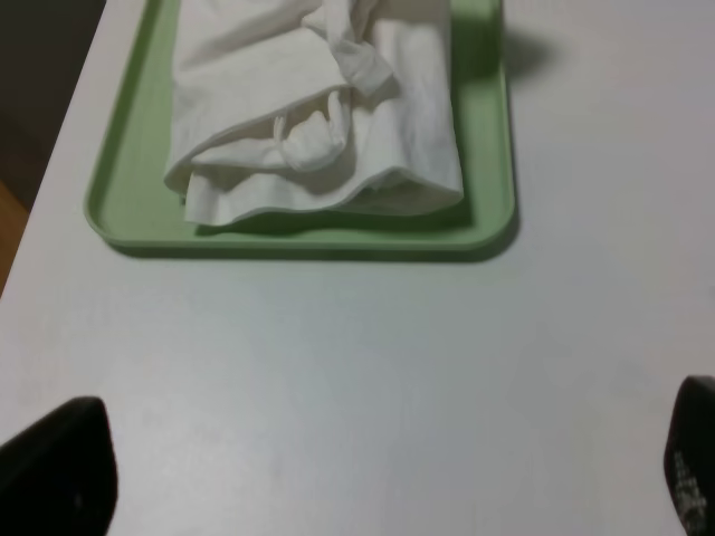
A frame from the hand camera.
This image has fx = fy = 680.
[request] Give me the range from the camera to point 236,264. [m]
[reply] 0.380 meters from the camera.
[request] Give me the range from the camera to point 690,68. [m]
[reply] 0.432 meters from the camera.
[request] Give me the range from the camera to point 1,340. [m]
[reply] 0.360 meters from the camera.
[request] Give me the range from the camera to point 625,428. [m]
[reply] 0.330 meters from the camera.
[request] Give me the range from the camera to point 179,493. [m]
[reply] 0.321 meters from the camera.
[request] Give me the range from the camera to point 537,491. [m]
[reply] 0.317 meters from the camera.
